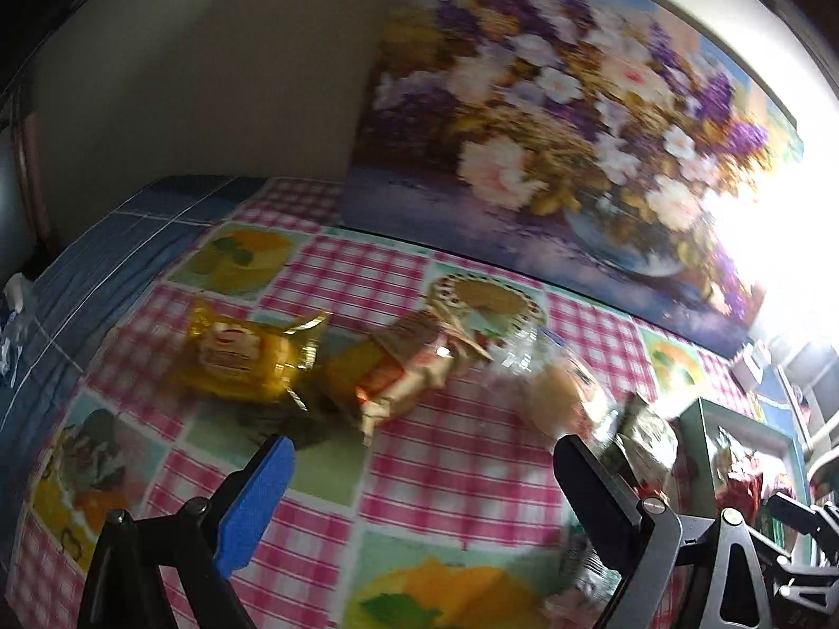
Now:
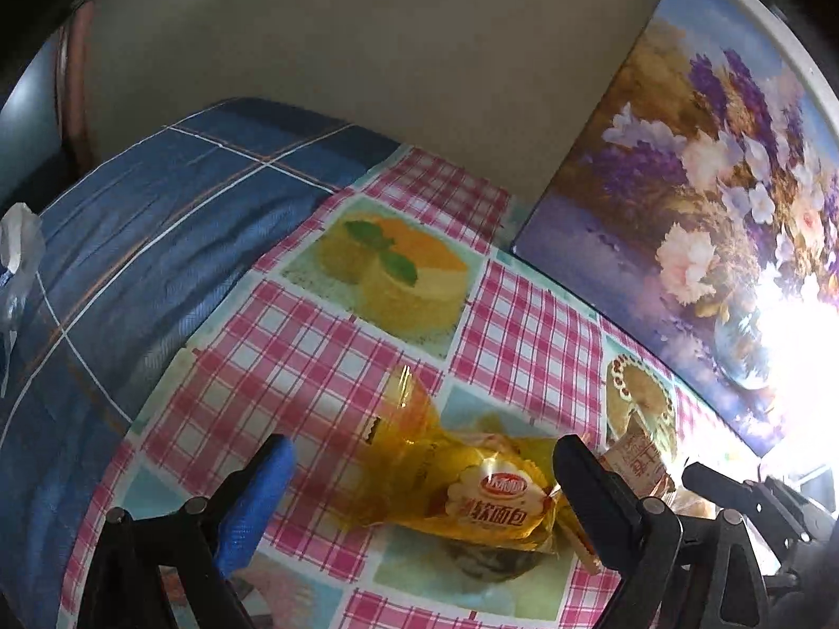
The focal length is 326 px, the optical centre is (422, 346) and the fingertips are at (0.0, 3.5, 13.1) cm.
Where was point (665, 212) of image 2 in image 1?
[451, 137]
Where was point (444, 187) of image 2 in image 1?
[295, 198]
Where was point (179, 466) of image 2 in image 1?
[101, 386]
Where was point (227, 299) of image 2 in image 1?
[138, 299]
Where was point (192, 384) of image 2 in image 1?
[115, 344]
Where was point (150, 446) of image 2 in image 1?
[90, 380]
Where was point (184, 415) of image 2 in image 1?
[108, 360]
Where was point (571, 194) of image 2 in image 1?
[367, 161]
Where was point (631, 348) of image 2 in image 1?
[475, 268]
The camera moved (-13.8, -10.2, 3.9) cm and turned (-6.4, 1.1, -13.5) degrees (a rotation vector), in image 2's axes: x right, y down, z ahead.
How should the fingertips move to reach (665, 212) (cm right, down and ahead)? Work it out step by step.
Match in image 1: (451, 137)
Lens distortion: too large to triangulate
Depth ≈ 20.6 cm
Right of the camera ≈ 21.0 cm
Down from the camera ≈ -11.6 cm
From the fingertips = (right, down, depth) - fingertips = (21.0, -11.6, 20.6) - (0.0, 3.5, 13.1) = (21.0, -15.1, 7.5) cm
Would closing now pinch that exact spot? no
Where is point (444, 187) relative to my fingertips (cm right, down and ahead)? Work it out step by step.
Match in image 1: (295, 198)
Lens distortion: too large to triangulate
Depth ≈ 29.7 cm
Right of the camera ≈ 2.2 cm
Down from the camera ≈ -15.8 cm
From the fingertips = (right, down, depth) - fingertips = (2.2, -15.8, 29.7) - (0.0, 3.5, 13.1) = (2.2, -19.3, 16.6) cm
Would closing now pinch that exact spot? no
